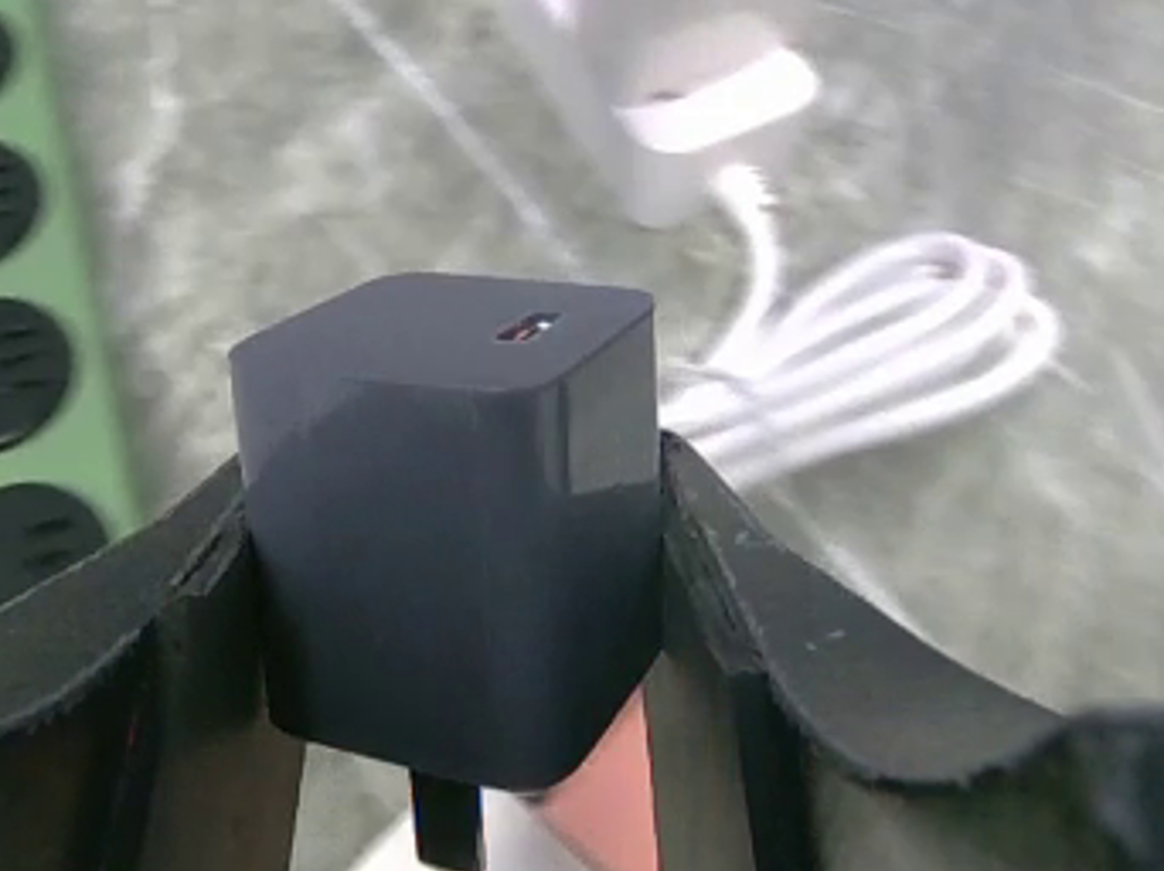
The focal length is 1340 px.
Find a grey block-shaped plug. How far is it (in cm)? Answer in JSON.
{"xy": [450, 433], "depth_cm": 9.6}
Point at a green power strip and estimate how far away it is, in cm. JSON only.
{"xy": [5, 440], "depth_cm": 26.3}
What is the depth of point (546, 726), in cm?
10.1
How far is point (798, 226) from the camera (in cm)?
33.7
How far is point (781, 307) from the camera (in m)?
0.32
